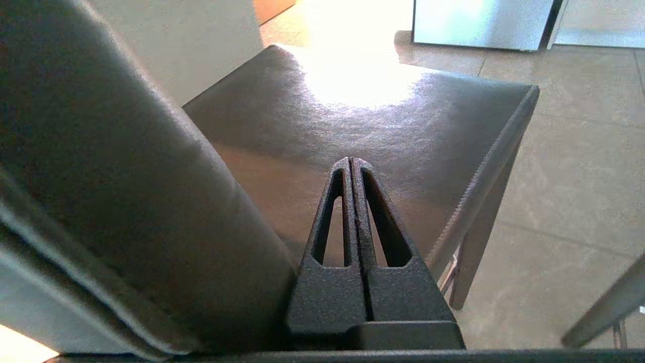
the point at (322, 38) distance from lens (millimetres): 2121
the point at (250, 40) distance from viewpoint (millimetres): 823
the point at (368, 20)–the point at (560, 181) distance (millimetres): 1724
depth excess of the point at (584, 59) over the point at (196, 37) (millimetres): 825
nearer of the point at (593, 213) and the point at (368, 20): point at (593, 213)
